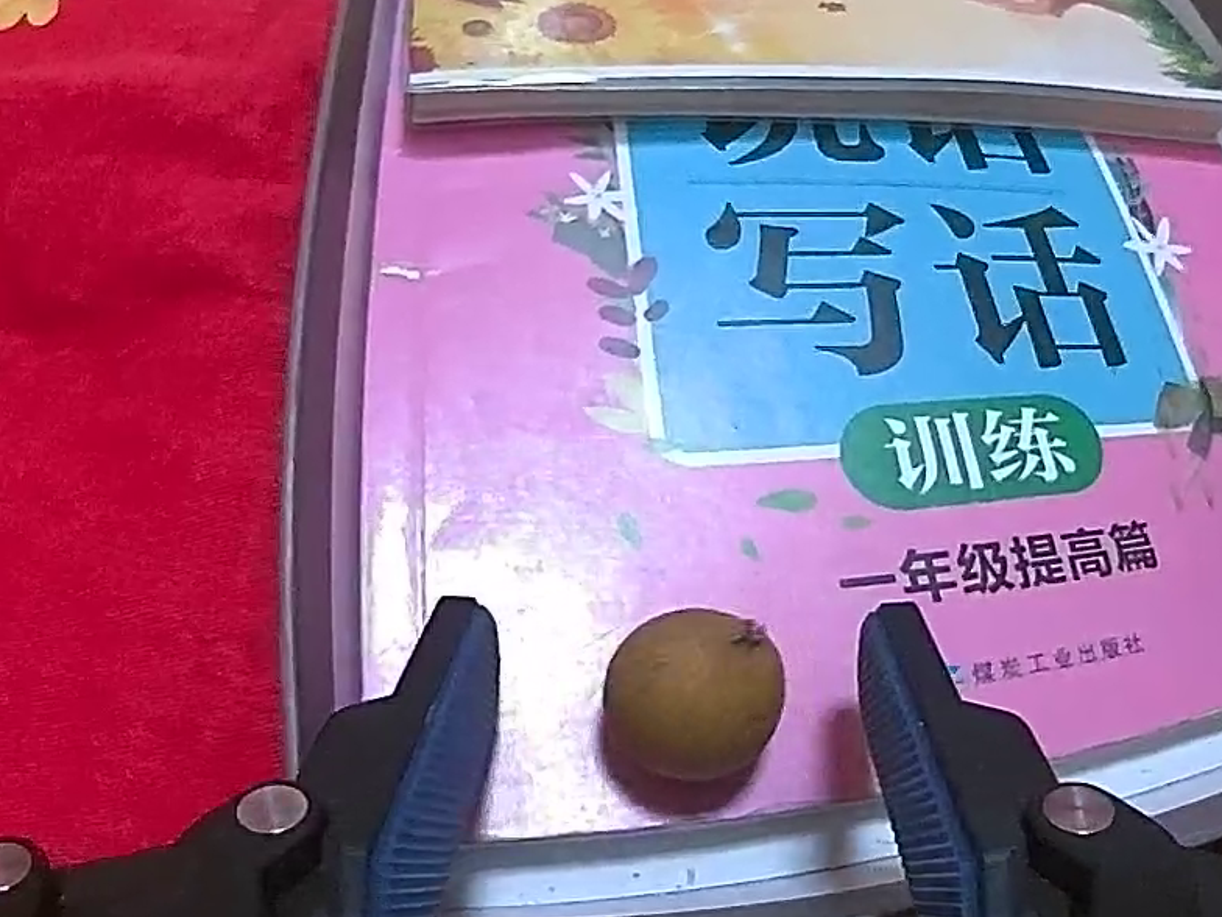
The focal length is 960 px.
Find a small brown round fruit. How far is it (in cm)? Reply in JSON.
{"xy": [692, 693], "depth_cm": 11.7}
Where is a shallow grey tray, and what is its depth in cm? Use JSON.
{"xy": [349, 183], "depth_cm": 15.4}
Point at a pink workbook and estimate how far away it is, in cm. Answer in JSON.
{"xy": [549, 493], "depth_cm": 14.8}
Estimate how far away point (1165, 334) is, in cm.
18.6
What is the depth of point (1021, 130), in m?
0.211
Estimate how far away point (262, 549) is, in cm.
13.9
